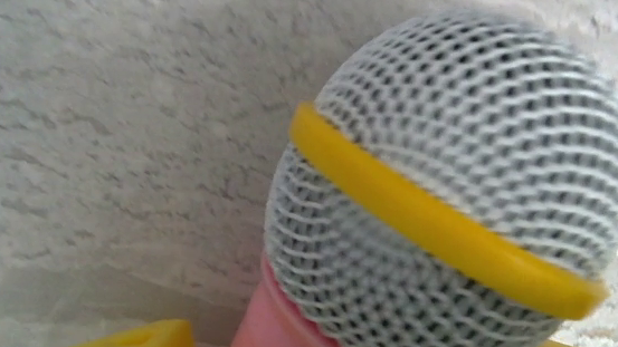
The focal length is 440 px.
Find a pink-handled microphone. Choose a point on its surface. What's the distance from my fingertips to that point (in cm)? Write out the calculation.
Where the fingertips would meet: at (321, 343), depth ≈ 9.3 cm
Pink-handled microphone: at (455, 189), depth ≈ 5.0 cm
Ahead = object depth - fingertip depth = 5.0 - 9.3 = -4.3 cm
Right of the fingertips ≈ 1.5 cm
Down from the fingertips ≈ -3.4 cm
Distance = √(ahead² + right² + down²) = √((-4.3)² + 1.5² + (-3.4)²) = 5.7 cm
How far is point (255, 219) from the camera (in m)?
0.094
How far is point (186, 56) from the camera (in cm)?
8.4
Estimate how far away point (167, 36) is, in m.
0.083
